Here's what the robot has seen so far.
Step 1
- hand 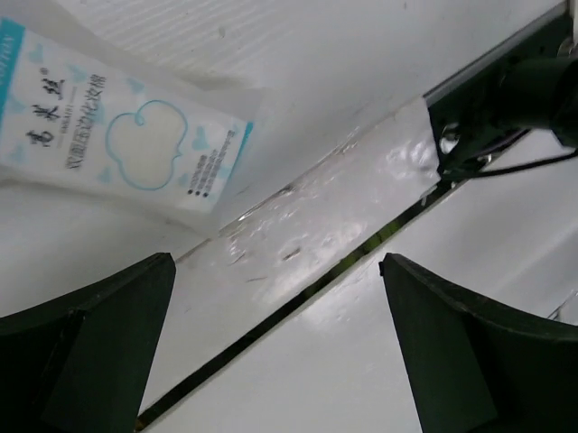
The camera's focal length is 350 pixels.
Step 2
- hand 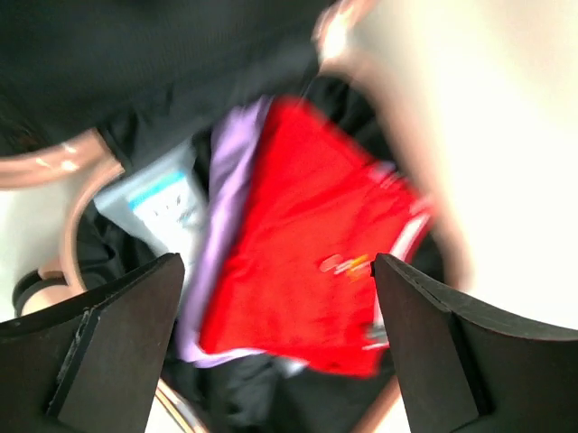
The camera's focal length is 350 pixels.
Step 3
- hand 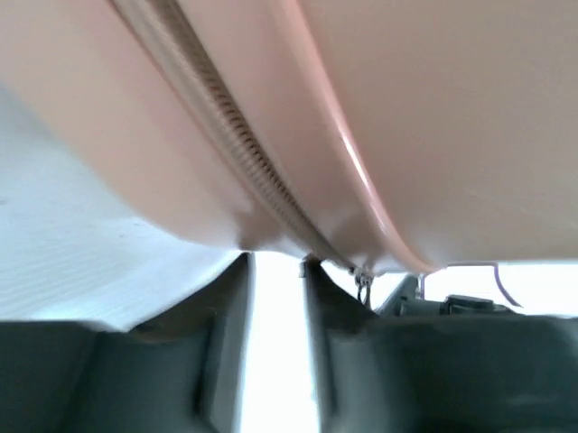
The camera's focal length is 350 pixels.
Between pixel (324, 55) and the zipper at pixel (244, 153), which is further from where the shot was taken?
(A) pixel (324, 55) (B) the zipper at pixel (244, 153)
(B) the zipper at pixel (244, 153)
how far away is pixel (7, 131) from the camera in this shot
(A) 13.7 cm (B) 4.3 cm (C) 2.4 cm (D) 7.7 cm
(A) 13.7 cm
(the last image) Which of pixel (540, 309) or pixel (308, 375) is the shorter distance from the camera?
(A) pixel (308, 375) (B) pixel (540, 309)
(A) pixel (308, 375)
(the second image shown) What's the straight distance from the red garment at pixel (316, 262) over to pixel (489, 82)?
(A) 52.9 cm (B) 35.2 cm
(B) 35.2 cm
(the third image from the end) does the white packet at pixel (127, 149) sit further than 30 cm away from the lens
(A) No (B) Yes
(A) No
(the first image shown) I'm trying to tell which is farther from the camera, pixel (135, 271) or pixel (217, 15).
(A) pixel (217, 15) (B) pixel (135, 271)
(A) pixel (217, 15)
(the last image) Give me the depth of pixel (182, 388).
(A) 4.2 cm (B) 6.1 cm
(B) 6.1 cm
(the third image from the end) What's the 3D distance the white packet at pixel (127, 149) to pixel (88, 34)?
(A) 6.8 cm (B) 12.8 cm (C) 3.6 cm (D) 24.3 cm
(A) 6.8 cm
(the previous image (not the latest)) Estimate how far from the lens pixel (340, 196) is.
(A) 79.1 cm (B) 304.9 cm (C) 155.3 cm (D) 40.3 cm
(D) 40.3 cm
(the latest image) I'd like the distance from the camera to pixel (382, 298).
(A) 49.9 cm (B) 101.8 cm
(A) 49.9 cm
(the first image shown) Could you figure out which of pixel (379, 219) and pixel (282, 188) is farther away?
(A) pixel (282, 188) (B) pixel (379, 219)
(B) pixel (379, 219)
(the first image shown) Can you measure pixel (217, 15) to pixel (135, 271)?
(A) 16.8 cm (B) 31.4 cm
(A) 16.8 cm
